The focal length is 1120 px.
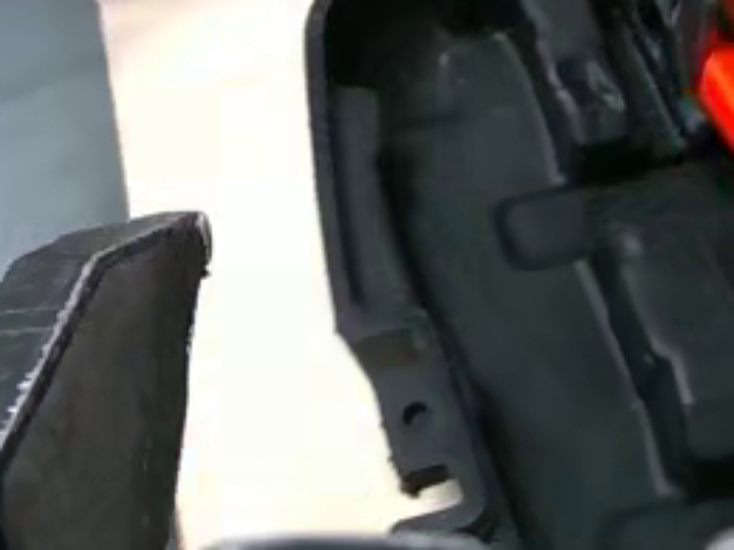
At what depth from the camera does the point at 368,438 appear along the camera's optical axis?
217mm

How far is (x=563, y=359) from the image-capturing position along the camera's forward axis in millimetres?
217

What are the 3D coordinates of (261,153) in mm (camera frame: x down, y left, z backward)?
(-28, 24, -262)

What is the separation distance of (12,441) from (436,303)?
0.164 m

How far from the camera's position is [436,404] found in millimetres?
195

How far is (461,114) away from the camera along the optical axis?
25.1 cm

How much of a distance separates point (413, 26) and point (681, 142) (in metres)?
0.069

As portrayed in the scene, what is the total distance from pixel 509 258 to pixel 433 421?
0.049 m

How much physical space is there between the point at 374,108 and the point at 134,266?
0.514 ft

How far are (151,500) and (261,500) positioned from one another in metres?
0.132

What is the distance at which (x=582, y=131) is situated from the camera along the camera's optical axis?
0.761ft

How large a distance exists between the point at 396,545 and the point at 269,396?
0.566 feet

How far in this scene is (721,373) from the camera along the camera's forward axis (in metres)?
0.194

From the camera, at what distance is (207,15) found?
0.953ft

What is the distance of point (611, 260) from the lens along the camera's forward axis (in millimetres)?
213

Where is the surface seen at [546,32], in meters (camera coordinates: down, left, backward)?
(-0.054, -0.040, -0.243)

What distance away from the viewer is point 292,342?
0.760 feet

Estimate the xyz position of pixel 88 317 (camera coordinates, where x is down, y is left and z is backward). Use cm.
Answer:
(0.3, 1.8, -7.4)
